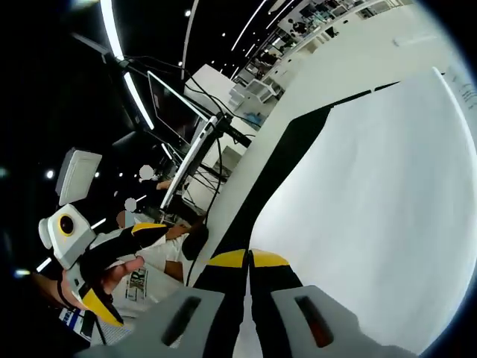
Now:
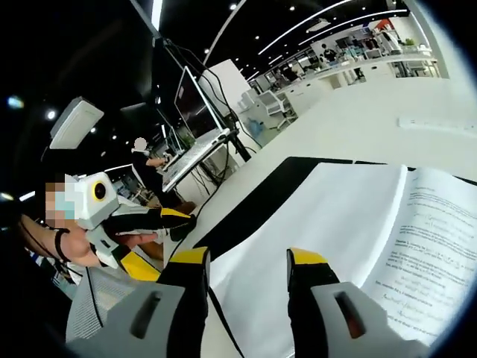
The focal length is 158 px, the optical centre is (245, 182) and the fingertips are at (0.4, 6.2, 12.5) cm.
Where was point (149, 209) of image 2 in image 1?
[122, 231]
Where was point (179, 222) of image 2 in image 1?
[155, 236]
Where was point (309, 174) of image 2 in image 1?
[325, 122]
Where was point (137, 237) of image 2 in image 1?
[120, 267]
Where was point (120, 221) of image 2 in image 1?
[97, 253]
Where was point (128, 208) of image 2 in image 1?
[104, 236]
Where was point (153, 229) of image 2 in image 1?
[137, 252]
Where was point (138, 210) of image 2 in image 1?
[112, 235]
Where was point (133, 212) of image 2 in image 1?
[108, 238]
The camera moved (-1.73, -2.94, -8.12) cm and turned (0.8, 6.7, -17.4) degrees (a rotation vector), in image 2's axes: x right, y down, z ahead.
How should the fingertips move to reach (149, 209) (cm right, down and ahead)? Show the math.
Match in image 1: (122, 231)
Lens distortion: too large to triangulate
Depth ≈ 20.3 cm
Right of the camera ≈ -14.5 cm
Down from the camera ≈ 4.1 cm
Offset = (right, down, depth) − fingertips = (-14.5, 4.1, 20.3) − (0.4, 6.2, 12.5) = (-14.9, -2.1, 7.8) cm
Between the fingers? no
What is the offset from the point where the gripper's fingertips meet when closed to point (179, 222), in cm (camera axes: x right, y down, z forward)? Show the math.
Match in image 1: (155, 236)
Lens distortion: too large to triangulate
Depth ≈ 21.3 cm
Right of the camera ≈ -9.7 cm
Down from the camera ≈ 5.9 cm
Offset = (right, down, depth) − fingertips = (-9.7, 5.9, 21.3) − (0.4, 6.2, 12.5) = (-10.1, -0.3, 8.8) cm
Between the fingers? no
